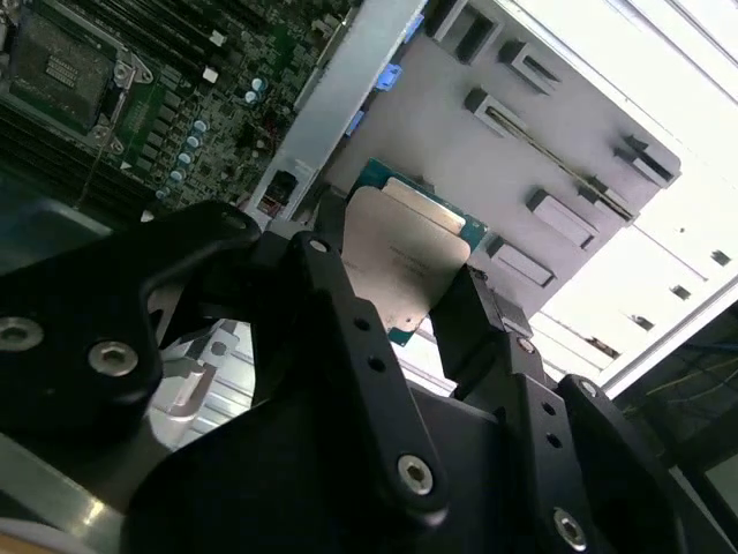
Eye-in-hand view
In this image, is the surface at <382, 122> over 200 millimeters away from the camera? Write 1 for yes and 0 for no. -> 1
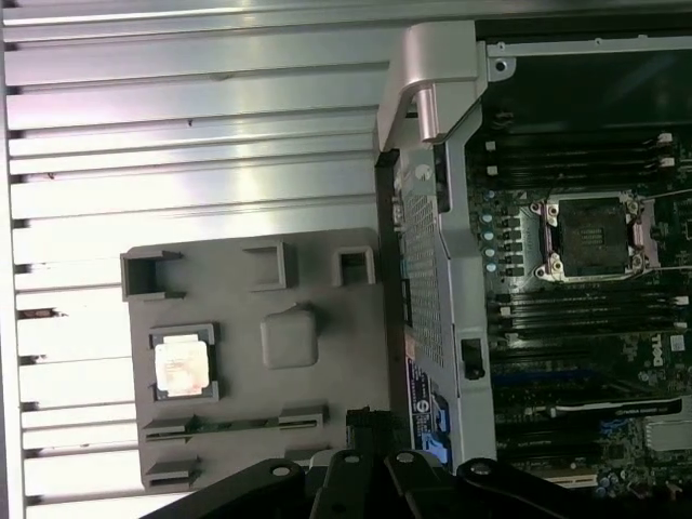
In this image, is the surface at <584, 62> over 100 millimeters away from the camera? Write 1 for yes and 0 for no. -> 1
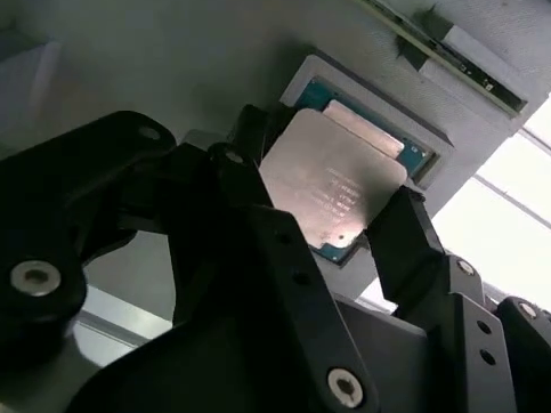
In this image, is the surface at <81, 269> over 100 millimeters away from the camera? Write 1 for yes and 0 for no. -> 0
